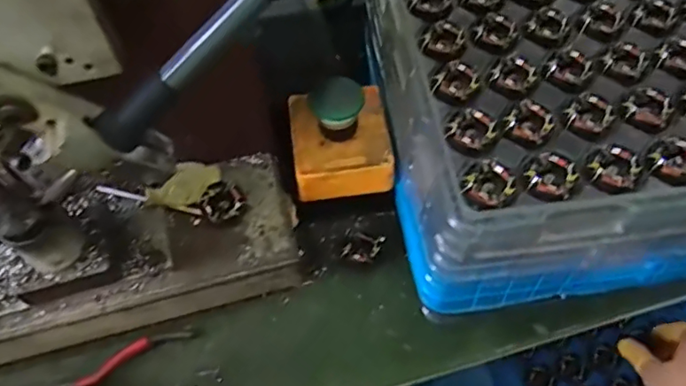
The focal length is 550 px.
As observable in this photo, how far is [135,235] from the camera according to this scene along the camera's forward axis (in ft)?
1.21

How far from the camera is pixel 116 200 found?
39.5cm

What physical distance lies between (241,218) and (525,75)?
0.702 feet

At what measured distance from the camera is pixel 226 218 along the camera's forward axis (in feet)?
1.23

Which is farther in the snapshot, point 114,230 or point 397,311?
point 397,311

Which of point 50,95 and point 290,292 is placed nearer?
point 50,95

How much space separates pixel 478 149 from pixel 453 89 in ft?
0.15

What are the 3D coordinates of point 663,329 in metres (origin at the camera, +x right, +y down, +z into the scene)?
(0.319, 0.136, 0.548)

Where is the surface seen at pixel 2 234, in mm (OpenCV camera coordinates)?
(-182, 22, 293)

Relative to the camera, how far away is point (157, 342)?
388mm

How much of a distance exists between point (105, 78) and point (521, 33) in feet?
0.89

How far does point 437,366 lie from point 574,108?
195 mm

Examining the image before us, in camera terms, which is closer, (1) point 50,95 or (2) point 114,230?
(1) point 50,95

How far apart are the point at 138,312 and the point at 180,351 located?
42 mm

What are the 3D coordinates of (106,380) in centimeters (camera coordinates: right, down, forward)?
(-15.9, 12.7, 37.1)

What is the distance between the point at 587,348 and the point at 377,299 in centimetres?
35.3

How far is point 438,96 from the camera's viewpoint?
35.6 centimetres

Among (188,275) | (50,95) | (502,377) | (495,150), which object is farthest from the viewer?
(502,377)

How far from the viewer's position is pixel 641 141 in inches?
13.14

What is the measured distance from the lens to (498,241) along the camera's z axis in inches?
12.00

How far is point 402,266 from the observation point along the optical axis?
0.41 m

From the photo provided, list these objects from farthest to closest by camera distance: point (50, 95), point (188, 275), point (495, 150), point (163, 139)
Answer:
point (188, 275)
point (495, 150)
point (163, 139)
point (50, 95)

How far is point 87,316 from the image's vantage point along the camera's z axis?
0.36m
